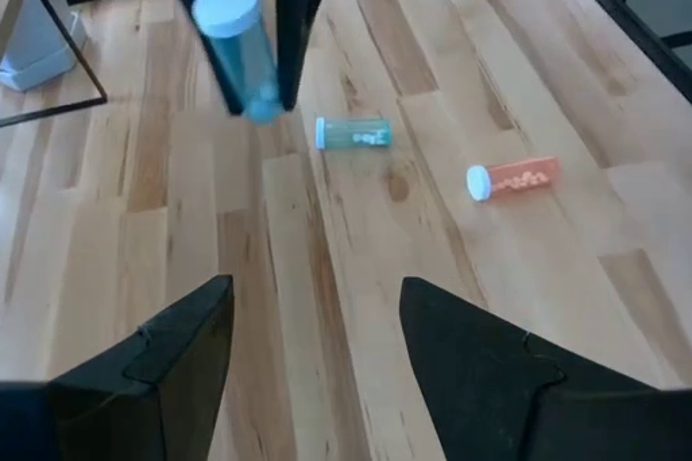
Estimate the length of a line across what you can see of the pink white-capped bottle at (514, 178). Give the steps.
Physical span ≈ 7.1 cm
Edge pixels: (467, 184), (558, 173)
Span in pixels = √((558 - 467)² + (184 - 173)²) = 92 px
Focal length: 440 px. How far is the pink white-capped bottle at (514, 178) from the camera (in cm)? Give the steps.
Distance from the camera = focal length × physical span / span in pixels = 440 × 7.1 / 92 = 34.0 cm
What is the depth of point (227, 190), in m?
0.385
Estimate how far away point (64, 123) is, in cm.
46.9
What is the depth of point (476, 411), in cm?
7.4
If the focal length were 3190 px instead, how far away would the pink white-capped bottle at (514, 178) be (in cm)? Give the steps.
Distance from the camera = focal length × physical span / span in pixels = 3190 × 7.1 / 92 = 246.2 cm
